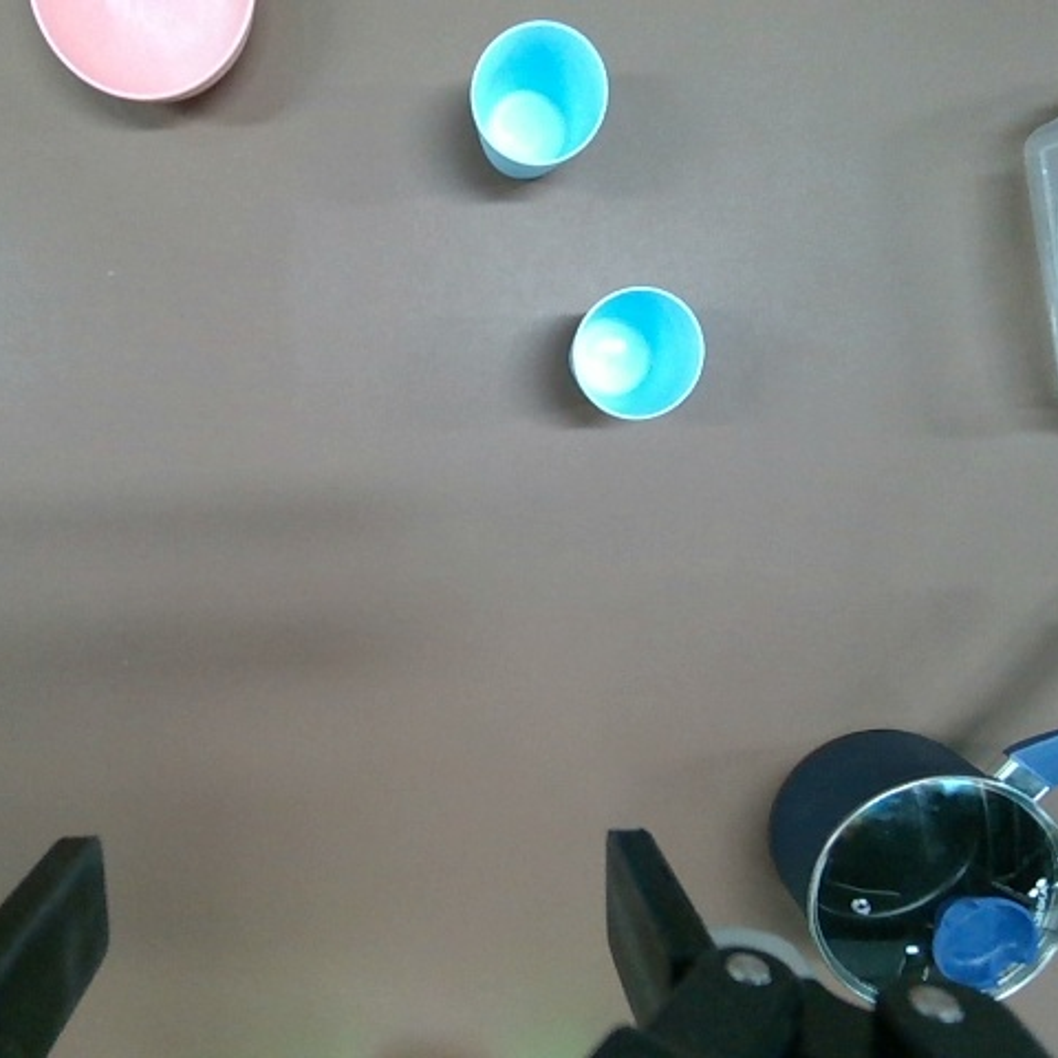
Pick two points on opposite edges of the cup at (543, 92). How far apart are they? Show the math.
Physical size ≈ 8.4 cm
Endpoints: (477, 126), (603, 63)
Size in the image = √((603 − 477)² + (126 − 63)²) = 141 px
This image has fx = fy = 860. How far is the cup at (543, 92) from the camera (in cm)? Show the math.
Depth = focal length × physical size / size in the image = 860 × 8.4 / 141 = 51.2 cm
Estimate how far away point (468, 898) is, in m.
0.658
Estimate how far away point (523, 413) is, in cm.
58.9
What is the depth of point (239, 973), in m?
0.677
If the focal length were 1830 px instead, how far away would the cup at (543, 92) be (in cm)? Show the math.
Depth = focal length × physical size / size in the image = 1830 × 8.4 / 141 = 109.0 cm
